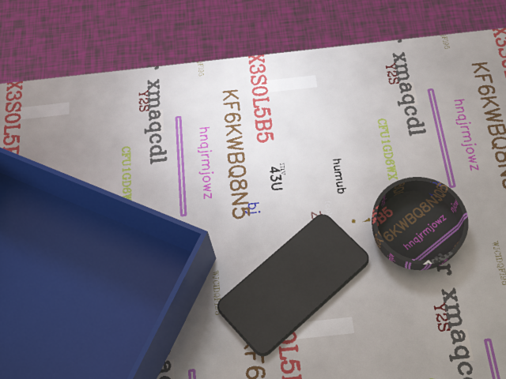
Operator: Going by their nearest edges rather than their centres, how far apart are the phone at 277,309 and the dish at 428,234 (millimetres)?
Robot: 14
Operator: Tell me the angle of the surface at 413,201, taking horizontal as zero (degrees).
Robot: 0
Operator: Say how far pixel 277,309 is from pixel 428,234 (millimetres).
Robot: 179
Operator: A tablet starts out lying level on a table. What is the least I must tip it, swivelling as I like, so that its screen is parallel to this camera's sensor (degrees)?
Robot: 25
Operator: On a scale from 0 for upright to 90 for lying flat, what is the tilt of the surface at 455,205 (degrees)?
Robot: 6
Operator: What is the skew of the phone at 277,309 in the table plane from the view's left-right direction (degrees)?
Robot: 42
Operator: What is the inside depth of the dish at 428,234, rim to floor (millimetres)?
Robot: 22
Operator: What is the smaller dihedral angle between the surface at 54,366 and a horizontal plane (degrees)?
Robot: 0
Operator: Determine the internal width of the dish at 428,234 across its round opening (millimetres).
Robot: 90
